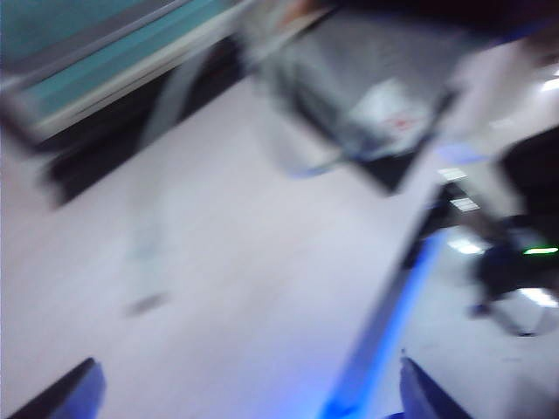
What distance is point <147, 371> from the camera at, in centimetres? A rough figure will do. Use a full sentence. The z-distance from the camera to point <147, 371> is 35 cm.
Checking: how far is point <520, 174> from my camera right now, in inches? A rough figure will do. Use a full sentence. From the viewpoint of this photo, point <520, 174> is 47 in away.
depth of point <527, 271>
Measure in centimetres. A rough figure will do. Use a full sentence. The camera is separated from point <527, 271> by 45 cm.
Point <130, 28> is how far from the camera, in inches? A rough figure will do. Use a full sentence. From the viewpoint of this photo, point <130, 28> is 15 in away.
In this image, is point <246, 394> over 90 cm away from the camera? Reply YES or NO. NO.
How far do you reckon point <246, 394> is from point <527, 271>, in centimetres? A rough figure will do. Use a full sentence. The direct distance between point <246, 394> and point <527, 271> works out to 33 cm.
